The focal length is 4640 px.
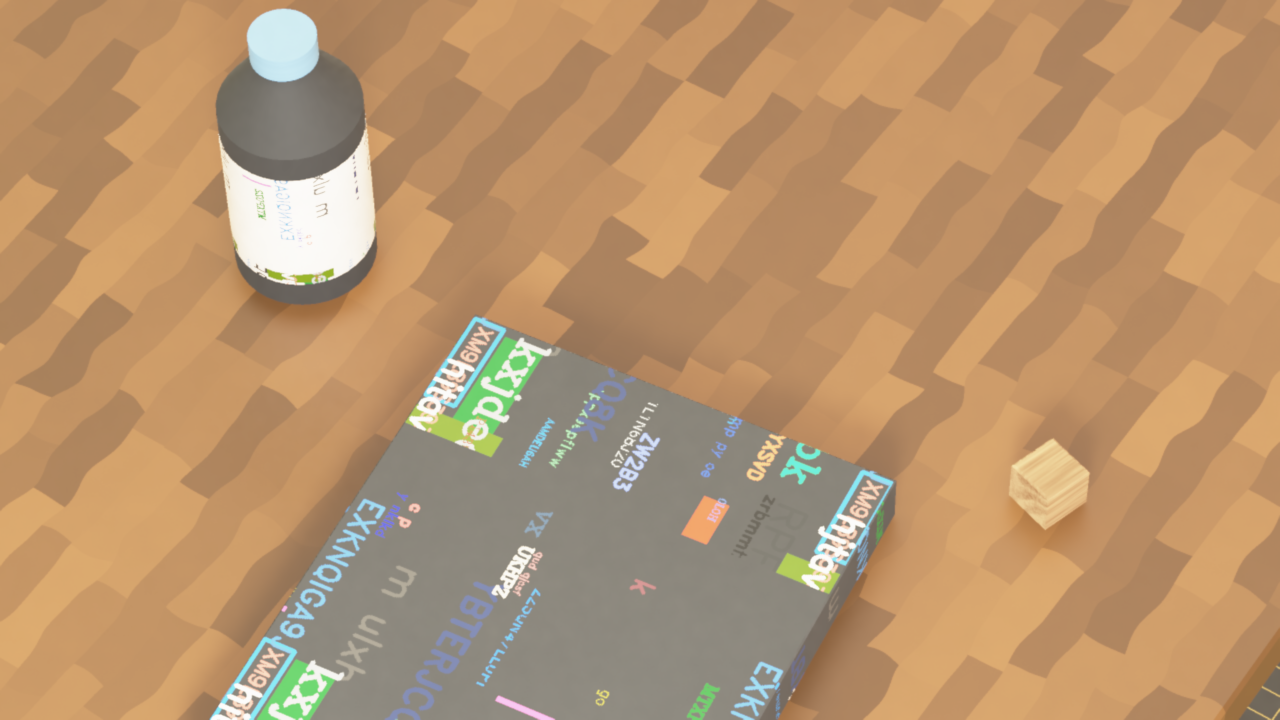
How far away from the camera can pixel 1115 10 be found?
7.198ft

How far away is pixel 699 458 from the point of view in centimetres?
200.7

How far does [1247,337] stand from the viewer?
2076mm

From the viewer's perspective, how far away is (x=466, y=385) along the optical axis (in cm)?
203.2

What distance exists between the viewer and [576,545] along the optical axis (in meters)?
1.98

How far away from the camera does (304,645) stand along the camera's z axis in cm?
195.1

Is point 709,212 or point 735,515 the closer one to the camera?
point 735,515

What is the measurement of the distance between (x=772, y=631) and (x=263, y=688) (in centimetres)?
21.5

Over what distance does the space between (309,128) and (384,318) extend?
118 millimetres

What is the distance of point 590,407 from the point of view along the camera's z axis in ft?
6.64

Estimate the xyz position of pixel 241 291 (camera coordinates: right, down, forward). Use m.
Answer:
(-0.180, -0.031, 2.099)

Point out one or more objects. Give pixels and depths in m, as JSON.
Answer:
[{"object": "block", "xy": [1049, 483], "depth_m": 2.000}]

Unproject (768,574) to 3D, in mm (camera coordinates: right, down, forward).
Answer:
(55, 91, 1970)

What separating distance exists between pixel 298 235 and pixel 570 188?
0.476ft

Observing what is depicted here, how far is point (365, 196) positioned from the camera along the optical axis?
6.777 ft

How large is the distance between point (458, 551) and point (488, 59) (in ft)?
0.99

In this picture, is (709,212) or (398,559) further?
(709,212)
